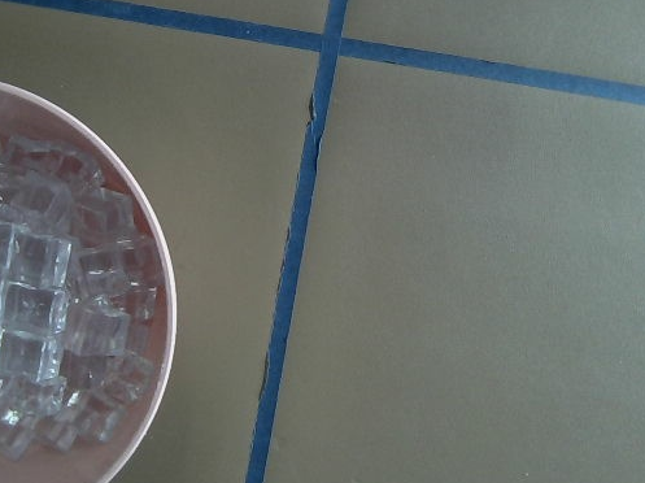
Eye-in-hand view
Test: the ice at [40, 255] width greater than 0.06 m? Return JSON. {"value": false}
